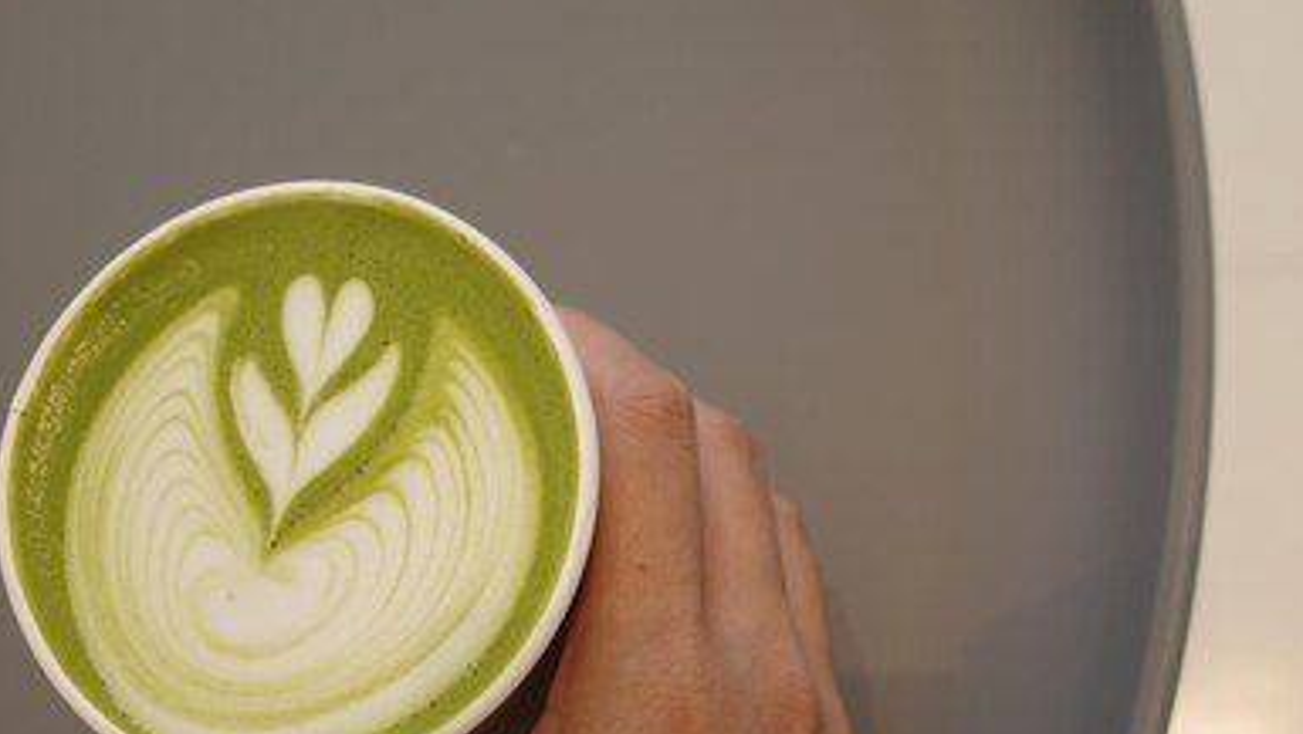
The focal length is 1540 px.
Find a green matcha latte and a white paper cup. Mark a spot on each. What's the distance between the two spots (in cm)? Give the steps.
Green matcha latte: at (296, 488), depth ≈ 23.9 cm
White paper cup: at (495, 695), depth ≈ 21.9 cm
Offset across the image ≈ 4.5 cm
Depth offset = 23.9 - 21.9 = 2.0 cm
Straight-line distance = √(offset across the image² + depth offset²) = √(4.5² + 2.0²) = 4.9 cm
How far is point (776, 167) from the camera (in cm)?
31.4
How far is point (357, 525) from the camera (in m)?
0.236
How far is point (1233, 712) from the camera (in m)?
0.290
